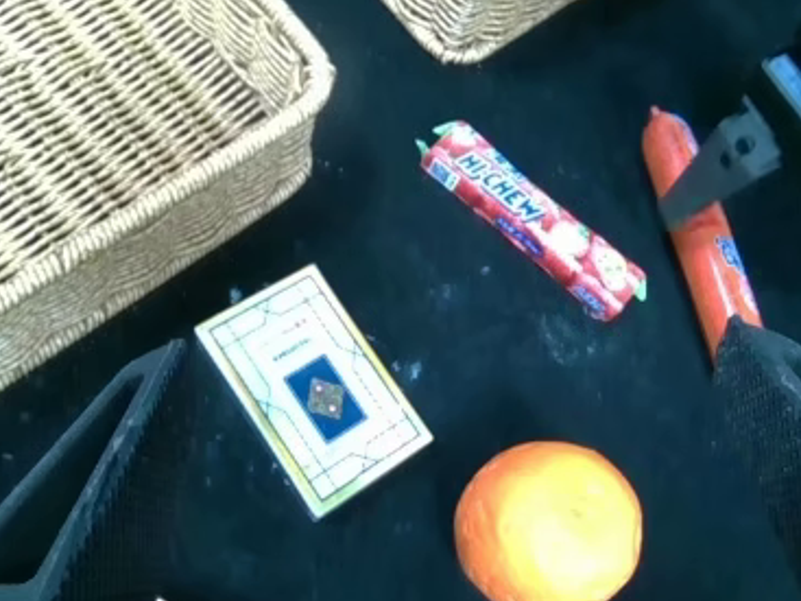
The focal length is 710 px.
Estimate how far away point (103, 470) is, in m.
0.088
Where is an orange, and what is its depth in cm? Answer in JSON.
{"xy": [551, 534], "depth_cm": 25.2}
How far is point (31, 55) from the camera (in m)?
0.324
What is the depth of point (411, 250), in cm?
34.5
